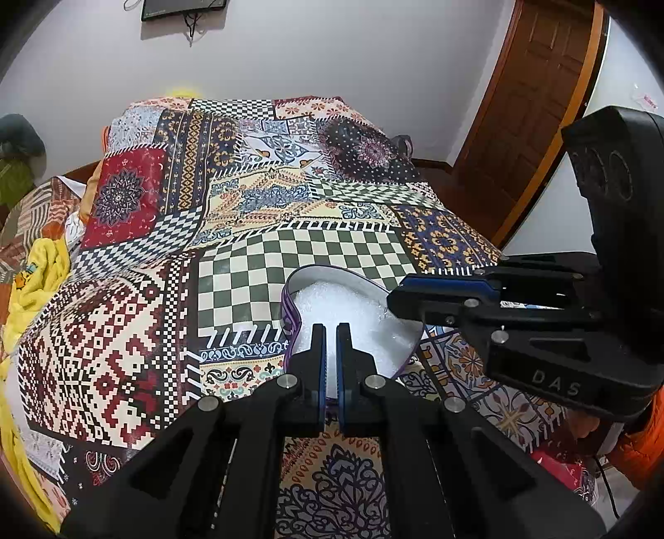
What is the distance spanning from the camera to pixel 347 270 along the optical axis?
0.19 m

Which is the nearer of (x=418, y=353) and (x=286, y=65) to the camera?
(x=418, y=353)

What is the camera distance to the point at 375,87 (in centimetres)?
126.3

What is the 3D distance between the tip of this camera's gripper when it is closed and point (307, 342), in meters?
0.03

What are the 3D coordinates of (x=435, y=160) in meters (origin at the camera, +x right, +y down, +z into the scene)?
(0.890, -0.932, 1.957)

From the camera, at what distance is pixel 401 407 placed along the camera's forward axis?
65 millimetres

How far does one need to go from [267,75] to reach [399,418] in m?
1.43

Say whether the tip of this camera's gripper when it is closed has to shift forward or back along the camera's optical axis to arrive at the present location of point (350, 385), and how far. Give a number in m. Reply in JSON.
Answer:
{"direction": "back", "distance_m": 0.052}

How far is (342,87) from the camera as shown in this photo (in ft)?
3.96

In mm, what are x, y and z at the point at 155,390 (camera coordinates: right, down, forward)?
(-120, 83, 126)

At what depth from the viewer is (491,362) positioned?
0.07m

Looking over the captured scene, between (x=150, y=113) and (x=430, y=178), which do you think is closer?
(x=150, y=113)

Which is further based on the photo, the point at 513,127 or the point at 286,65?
the point at 513,127

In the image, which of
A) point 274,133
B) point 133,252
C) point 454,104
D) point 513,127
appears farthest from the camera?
point 454,104

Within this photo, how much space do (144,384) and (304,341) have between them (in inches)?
4.70

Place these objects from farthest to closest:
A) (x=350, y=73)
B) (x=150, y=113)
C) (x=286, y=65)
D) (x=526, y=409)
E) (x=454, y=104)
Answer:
(x=454, y=104) → (x=350, y=73) → (x=286, y=65) → (x=150, y=113) → (x=526, y=409)

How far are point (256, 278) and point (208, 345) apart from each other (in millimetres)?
66

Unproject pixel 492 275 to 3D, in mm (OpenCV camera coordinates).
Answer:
(89, 5, 122)

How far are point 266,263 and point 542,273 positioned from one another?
198 mm

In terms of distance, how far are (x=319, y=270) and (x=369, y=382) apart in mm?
117

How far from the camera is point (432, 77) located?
4.201 feet

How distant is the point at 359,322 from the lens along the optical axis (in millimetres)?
173

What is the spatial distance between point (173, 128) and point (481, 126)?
80.94 inches

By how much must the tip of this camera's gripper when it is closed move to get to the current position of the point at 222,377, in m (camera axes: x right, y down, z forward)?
(-0.073, 0.039, 0.017)

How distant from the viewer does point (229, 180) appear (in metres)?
0.41

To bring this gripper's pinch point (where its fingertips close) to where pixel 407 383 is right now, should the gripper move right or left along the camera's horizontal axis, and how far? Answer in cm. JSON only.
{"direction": "right", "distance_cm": 5.4}

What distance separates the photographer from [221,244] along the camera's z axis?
0.23 m
